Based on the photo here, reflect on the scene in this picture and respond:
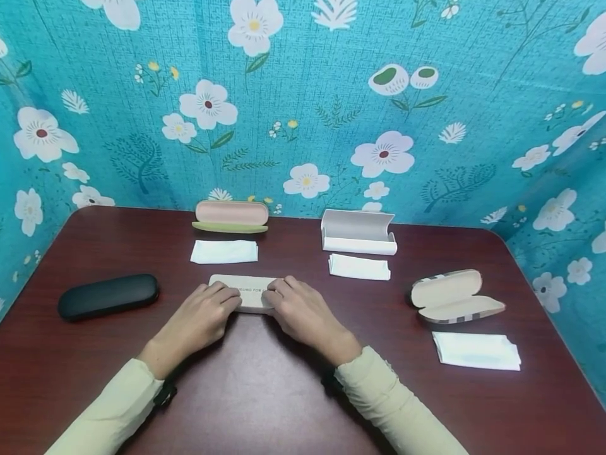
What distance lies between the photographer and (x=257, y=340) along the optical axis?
20.12 inches

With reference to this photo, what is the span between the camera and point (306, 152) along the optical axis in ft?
1.822

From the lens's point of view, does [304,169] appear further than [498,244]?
No

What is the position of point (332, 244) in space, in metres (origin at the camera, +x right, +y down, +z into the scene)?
(0.062, 0.039, 0.633)

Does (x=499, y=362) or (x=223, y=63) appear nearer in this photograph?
(x=223, y=63)

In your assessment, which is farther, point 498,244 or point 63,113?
point 498,244

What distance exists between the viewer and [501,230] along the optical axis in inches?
30.98

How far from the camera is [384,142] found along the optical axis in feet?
1.811

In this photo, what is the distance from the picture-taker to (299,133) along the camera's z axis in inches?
20.40

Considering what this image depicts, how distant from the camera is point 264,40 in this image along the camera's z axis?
0.397 metres

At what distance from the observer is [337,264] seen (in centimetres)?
62.2

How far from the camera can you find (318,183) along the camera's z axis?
62.2 cm

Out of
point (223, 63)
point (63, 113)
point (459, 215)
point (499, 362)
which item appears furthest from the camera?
point (459, 215)

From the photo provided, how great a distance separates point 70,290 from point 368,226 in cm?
60.6

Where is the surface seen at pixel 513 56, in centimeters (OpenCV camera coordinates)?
(27.7, -25.1, 42.0)

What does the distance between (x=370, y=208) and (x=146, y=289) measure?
19.77 inches

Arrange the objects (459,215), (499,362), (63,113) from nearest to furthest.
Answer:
(63,113) → (499,362) → (459,215)

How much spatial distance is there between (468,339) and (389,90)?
0.497 m

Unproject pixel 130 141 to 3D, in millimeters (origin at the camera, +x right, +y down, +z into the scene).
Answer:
(-312, -172, 516)

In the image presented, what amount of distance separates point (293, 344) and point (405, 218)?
0.416 meters

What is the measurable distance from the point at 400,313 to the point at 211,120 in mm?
519

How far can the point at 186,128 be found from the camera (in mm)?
496

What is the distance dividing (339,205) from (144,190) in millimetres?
432
